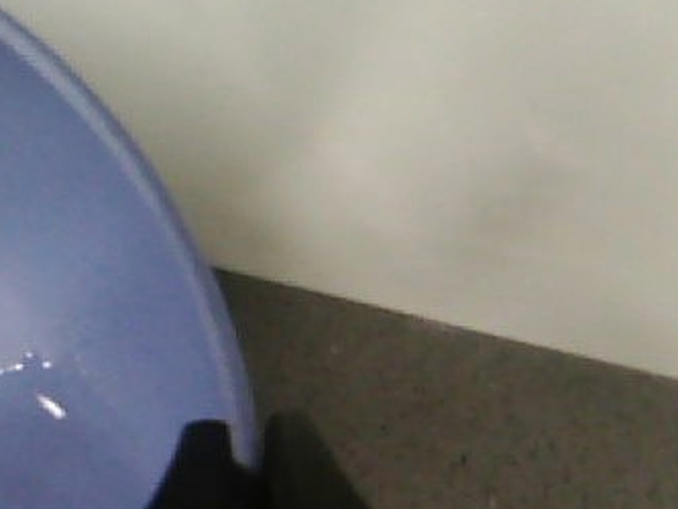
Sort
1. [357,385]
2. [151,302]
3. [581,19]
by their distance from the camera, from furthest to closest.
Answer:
[357,385] > [581,19] > [151,302]

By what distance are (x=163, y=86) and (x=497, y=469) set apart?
18.8 cm

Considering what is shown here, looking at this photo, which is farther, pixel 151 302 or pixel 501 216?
pixel 501 216

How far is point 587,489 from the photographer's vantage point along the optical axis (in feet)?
1.225

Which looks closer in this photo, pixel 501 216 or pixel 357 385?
pixel 501 216

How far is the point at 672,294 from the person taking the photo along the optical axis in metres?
0.382

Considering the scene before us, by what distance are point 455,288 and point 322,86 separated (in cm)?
10.8

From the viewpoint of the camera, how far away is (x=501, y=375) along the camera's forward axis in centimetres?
40.4

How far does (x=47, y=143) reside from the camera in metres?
0.148

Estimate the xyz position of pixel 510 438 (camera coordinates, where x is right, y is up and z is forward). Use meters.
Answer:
(0.064, -0.069, 0.387)

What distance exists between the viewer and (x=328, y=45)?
1.087ft

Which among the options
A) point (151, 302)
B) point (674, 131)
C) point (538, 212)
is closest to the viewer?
point (151, 302)

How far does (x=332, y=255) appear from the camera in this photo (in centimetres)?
41.2

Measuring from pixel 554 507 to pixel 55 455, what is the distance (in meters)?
0.246

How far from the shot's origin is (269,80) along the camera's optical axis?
0.349m

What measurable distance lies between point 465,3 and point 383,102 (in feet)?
0.162

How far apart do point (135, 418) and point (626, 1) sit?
0.676ft

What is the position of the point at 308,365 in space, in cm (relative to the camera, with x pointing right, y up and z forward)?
(-1.3, -4.5, 40.7)

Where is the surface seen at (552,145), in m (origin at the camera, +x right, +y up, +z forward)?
(0.072, 0.037, 0.343)

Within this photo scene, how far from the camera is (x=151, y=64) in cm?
35.6

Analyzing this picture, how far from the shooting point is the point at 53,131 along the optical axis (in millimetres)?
147

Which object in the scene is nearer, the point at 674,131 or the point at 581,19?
the point at 581,19

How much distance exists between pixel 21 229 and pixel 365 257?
257mm
